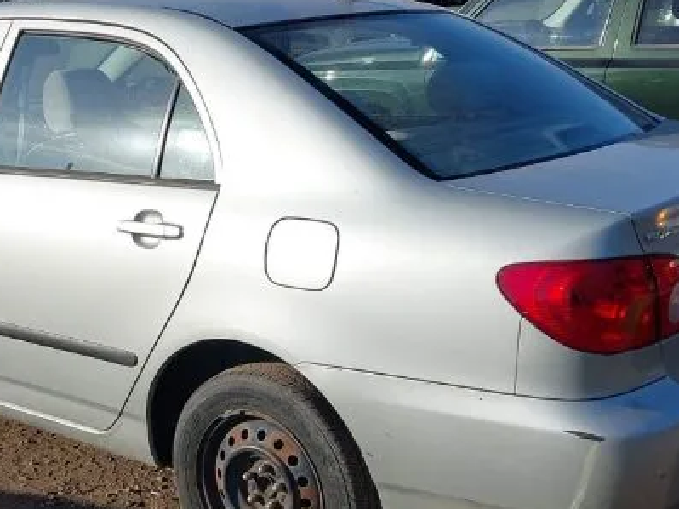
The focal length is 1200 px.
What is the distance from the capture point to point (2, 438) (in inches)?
182

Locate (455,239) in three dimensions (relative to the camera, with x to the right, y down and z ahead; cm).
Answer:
(28, -4, 293)

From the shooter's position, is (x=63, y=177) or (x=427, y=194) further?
(x=63, y=177)

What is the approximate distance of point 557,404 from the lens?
9.20 feet

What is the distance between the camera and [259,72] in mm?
3409

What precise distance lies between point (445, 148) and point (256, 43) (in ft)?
2.12

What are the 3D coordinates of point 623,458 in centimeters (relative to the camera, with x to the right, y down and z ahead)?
(65, 47, 278)

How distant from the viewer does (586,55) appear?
22.4 feet

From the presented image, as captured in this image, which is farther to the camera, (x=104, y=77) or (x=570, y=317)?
(x=104, y=77)

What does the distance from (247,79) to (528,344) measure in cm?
116

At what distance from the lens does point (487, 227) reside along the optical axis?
2.92m

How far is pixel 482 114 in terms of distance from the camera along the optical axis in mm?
3674

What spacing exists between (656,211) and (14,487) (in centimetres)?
247

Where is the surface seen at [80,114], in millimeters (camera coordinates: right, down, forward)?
(-828, -446, 3818)

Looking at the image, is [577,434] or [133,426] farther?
[133,426]

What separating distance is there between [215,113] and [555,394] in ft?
4.20

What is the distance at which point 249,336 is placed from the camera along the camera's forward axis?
125 inches

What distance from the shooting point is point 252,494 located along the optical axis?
134 inches

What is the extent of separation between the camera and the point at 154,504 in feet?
13.3

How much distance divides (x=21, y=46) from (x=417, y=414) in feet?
6.50

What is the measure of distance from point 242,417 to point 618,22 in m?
4.26
